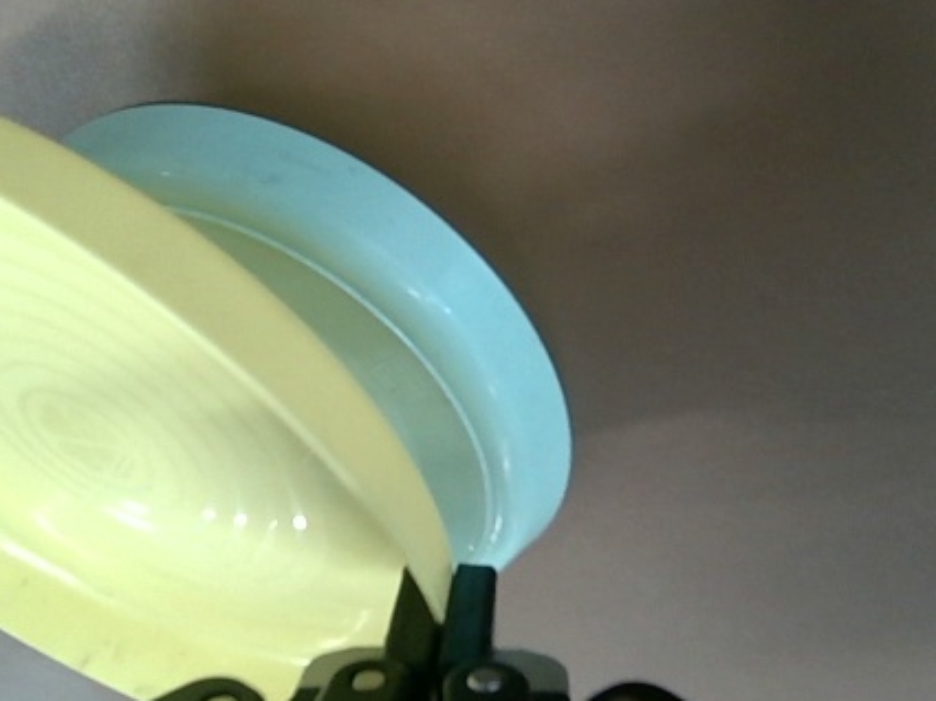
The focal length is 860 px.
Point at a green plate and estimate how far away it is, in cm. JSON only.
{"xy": [463, 371], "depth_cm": 19.6}
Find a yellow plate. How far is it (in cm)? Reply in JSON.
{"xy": [45, 437], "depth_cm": 18.5}
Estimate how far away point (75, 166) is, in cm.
11.5
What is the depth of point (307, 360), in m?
0.12
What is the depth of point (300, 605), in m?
0.20
